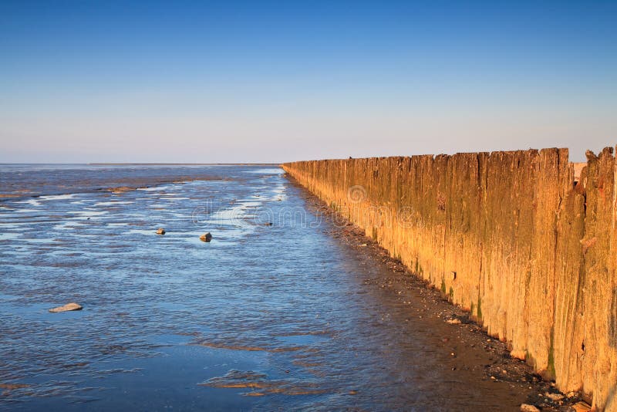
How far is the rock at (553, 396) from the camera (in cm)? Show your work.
Edges: (544, 395), (564, 397)
Physical size ~ 15.0 cm
Size in pixels = sqrt((564 - 544)**2 + (397 - 395)**2) = 20 px
Focal length ~ 500 px
Depth = focal length * physical size / size in pixels = 500 * 15.0 / 20 = 375.0 cm
